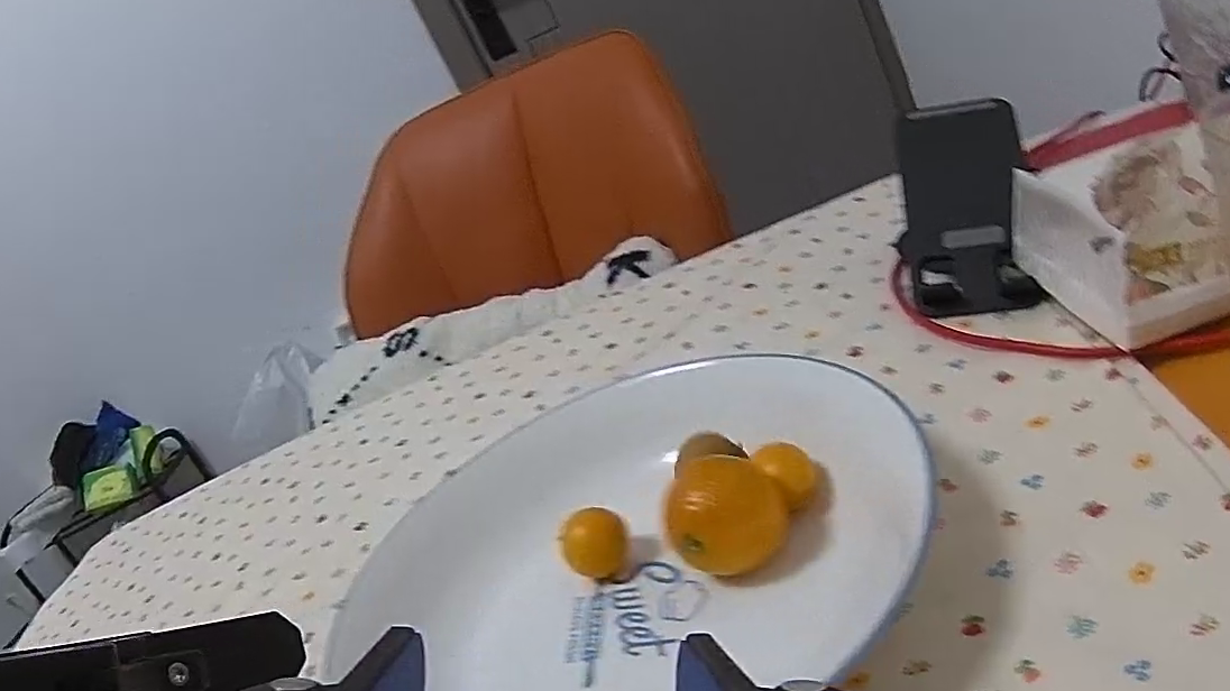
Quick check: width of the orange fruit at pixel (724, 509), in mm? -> approx. 39 mm
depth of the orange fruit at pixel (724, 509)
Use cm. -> approx. 25.4 cm
